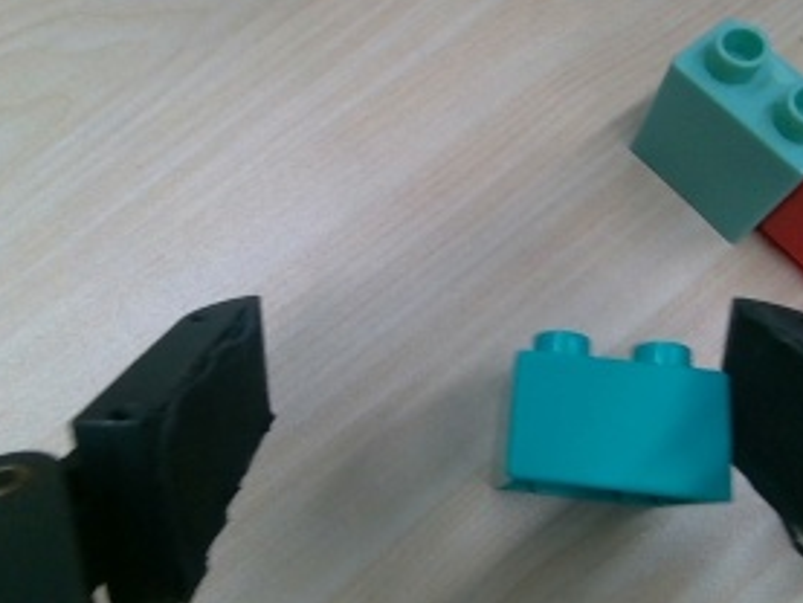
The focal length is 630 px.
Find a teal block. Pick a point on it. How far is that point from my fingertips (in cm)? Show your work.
Where the fingertips would meet: pixel (490, 346), depth ≈ 11.4 cm
Teal block: pixel (746, 123), depth ≈ 11.1 cm
Forward = object depth - fingertip depth = 11.1 - 11.4 = -0.3 cm
Right of the fingertips ≈ 4.5 cm
Down from the fingertips ≈ -4.0 cm
Distance = √(forward² + right² + down²) = √((-0.3)² + 4.5² + (-4.0)²) = 6.0 cm
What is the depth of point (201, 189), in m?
0.141
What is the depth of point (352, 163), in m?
0.142
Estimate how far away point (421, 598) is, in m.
0.113
